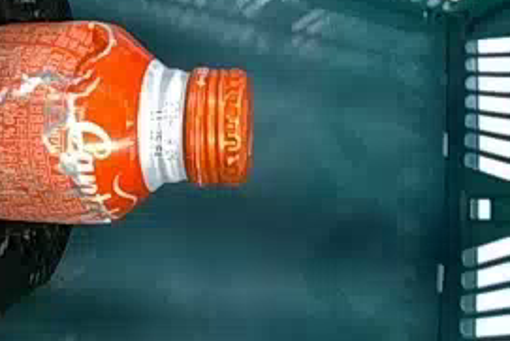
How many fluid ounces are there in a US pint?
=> There are 16 US fluid ounces in a US pint.
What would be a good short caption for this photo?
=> Orange bottle on its side against dark teal
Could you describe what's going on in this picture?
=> A bottle with a mostly orange-red body lies on its side, reaching in from the left with its cap pointing right. Behind it is a dark teal surface, and along the right side there is a dark slotted edge with bright light showing through the openings. Something black and rough-looking is partly visible at the lower left.
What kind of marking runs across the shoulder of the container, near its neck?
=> White cursive lettering
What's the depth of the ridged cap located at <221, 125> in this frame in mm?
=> 136 millimetres
